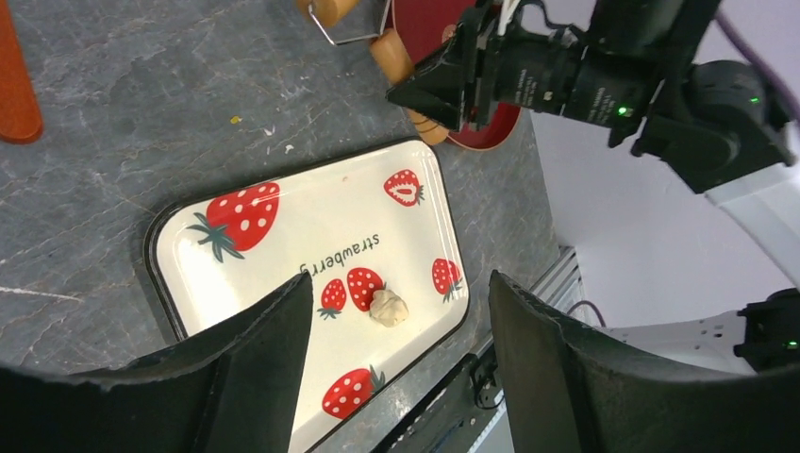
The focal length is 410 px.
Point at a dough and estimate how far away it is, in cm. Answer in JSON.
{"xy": [387, 309], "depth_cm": 45.4}
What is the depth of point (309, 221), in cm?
41.7
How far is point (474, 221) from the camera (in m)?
0.62
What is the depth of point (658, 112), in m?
0.27
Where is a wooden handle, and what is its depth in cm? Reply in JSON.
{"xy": [387, 49], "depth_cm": 35.6}
